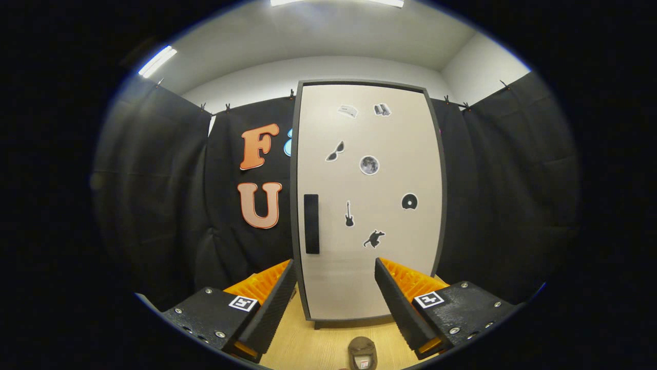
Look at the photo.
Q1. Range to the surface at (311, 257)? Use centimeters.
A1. ~34 cm

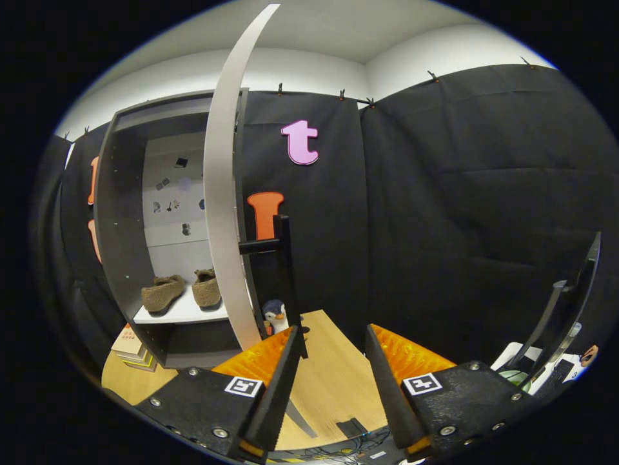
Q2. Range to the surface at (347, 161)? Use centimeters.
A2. ~105 cm

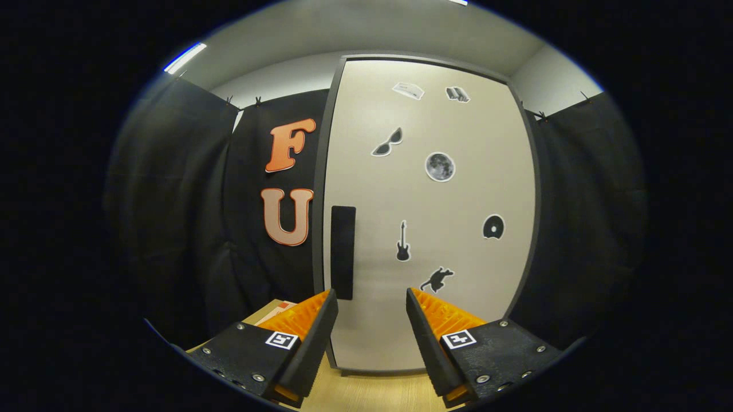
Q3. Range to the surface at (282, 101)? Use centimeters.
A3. ~76 cm

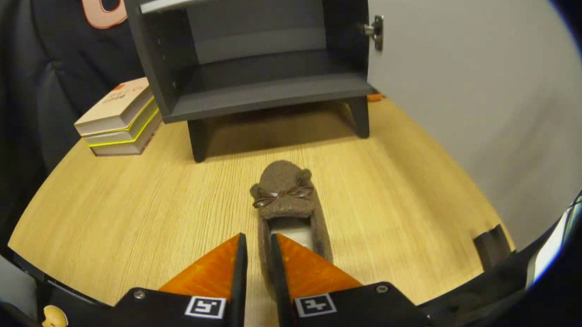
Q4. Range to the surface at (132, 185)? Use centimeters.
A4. ~37 cm

